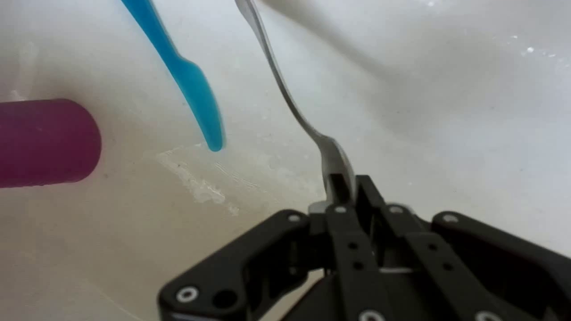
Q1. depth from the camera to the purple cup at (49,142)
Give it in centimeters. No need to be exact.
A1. 25

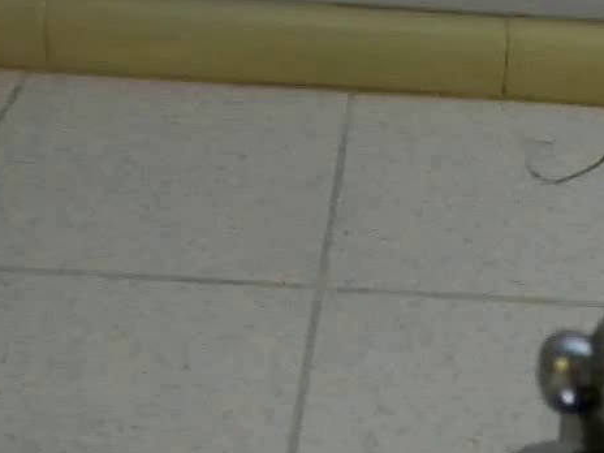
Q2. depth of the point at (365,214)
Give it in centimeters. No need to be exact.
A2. 28

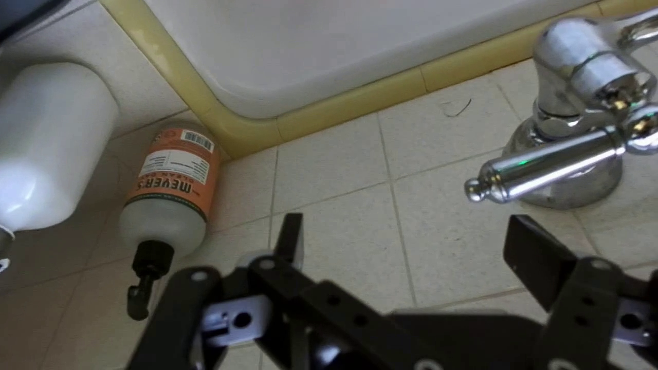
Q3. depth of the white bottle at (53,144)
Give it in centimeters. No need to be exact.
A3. 26

